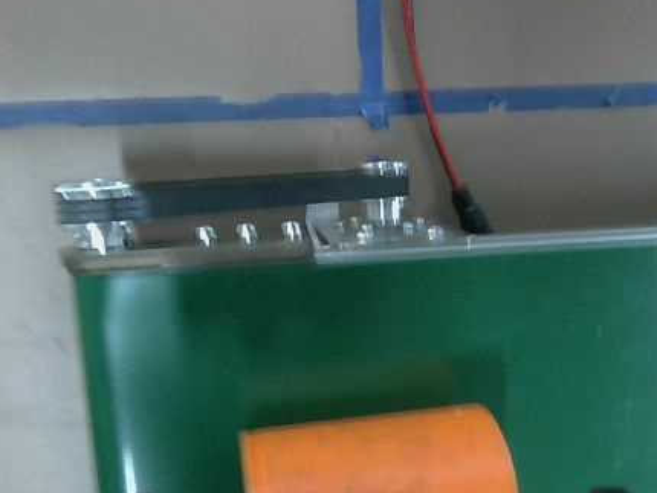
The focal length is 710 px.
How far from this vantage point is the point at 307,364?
0.779 feet

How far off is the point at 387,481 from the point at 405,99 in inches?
6.15

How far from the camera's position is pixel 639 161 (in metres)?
0.316

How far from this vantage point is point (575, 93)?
0.307m

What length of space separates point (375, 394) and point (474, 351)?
3.7 centimetres

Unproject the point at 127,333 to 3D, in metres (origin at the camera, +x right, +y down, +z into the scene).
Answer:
(-0.065, 0.028, 0.228)

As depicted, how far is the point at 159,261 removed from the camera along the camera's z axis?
0.226 m

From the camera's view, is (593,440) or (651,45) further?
(651,45)

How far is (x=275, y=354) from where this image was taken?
235mm

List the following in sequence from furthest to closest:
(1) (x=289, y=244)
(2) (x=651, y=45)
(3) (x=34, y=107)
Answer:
(2) (x=651, y=45) > (3) (x=34, y=107) > (1) (x=289, y=244)

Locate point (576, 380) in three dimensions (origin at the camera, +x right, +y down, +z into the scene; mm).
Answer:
(87, 47, 251)

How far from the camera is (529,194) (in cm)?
31.2

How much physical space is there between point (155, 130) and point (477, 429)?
16.9 centimetres

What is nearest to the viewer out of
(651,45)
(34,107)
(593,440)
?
(593,440)

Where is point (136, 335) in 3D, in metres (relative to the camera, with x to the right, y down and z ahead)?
(-0.062, 0.029, 0.229)

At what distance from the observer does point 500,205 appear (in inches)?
12.26

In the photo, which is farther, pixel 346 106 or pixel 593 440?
pixel 346 106

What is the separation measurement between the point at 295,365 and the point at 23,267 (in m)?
0.130

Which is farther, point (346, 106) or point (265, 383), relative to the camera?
point (346, 106)

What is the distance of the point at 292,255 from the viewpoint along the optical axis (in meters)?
0.231

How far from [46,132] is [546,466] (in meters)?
0.230

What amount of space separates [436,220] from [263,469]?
137 millimetres

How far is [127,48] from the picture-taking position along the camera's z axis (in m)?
0.280
